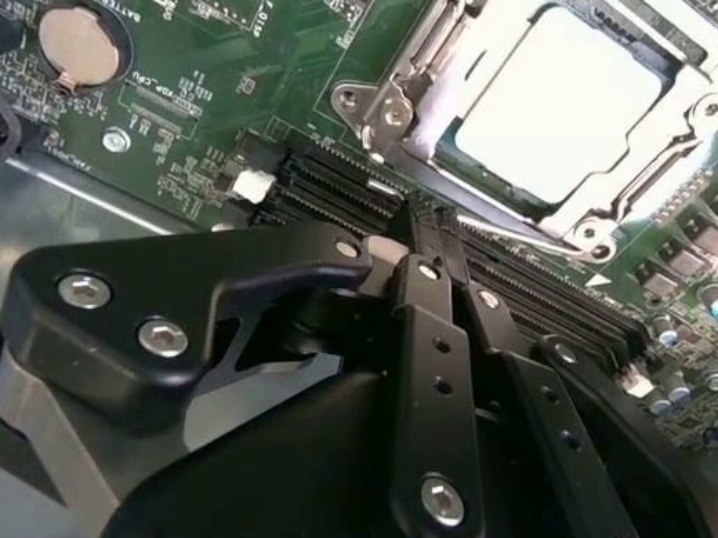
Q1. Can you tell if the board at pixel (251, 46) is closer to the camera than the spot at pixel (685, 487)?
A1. No.

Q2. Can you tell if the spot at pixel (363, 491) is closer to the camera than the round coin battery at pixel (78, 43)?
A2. Yes.

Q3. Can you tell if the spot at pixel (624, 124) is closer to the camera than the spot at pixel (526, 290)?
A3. Yes.

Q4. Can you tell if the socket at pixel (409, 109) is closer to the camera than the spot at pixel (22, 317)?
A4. No.

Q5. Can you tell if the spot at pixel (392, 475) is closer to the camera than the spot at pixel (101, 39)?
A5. Yes.

